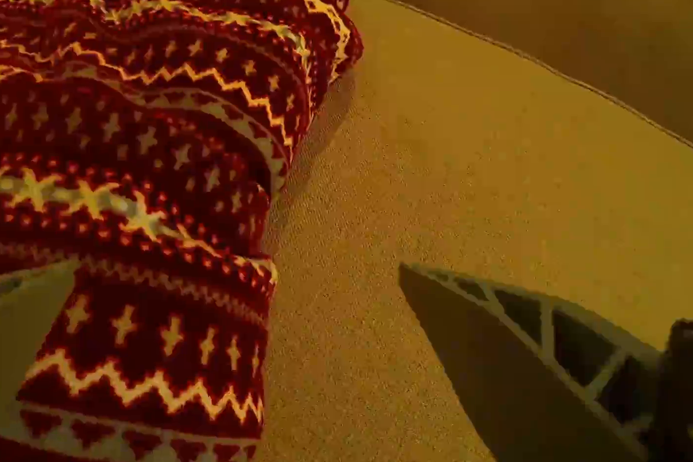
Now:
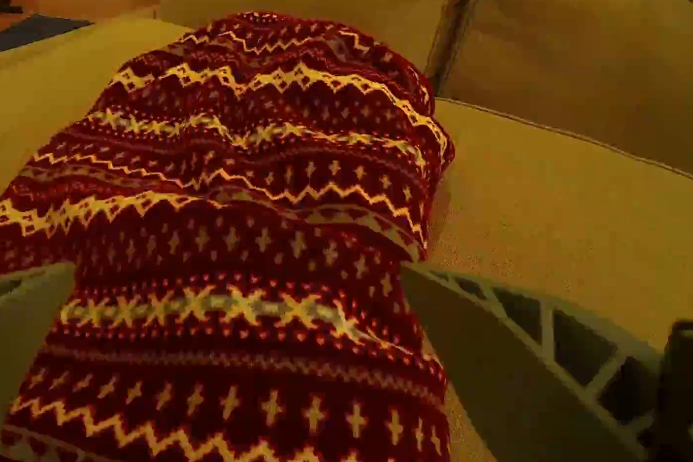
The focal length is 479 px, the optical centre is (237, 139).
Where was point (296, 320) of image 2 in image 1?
[84, 210]
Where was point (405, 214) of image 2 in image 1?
[264, 105]
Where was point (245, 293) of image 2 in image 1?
[39, 177]
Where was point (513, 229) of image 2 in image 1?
[413, 136]
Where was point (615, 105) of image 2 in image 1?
[556, 20]
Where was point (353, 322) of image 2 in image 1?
[158, 217]
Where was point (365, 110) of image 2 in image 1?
out of view
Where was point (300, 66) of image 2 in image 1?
out of view
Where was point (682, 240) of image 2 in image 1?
[599, 170]
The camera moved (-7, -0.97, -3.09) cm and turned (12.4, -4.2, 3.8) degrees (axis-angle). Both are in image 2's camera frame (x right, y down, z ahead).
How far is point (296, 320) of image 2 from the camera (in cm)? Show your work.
In image 1: (84, 210)
Lens distortion: small
Without the rotation = (84, 210) rotated by (-12.4, 4.2, -3.8) degrees = (123, 328)
Shift in x = 123 - 296 = -173 px
Pixels from centre = 123 - 237 = -114 px
Depth = (focal length × move right - pixels from centre × move ahead) / shift = (479 × (-7) - (-114) × (-3.09)) / (-173) = (-3353 - 352.26) / (-173) = -3705.26 / (-173) = 21.4 cm
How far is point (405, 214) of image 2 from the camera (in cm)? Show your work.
In image 1: (264, 105)
Lens distortion: small
Without the rotation = (264, 105) rotated by (-12.4, 4.2, -3.8) degrees = (301, 206)
Shift in x = 301 - 405 = -104 px
Pixels from centre = 301 - 237 = 64 px
Depth = (focal length × move right - pixels from centre × move ahead) / shift = (479 × (-7) - 64 × (-3.09)) / (-104) = (-3353 - (-197.76)) / (-104) = -3155.24 / (-104) = 30.3 cm
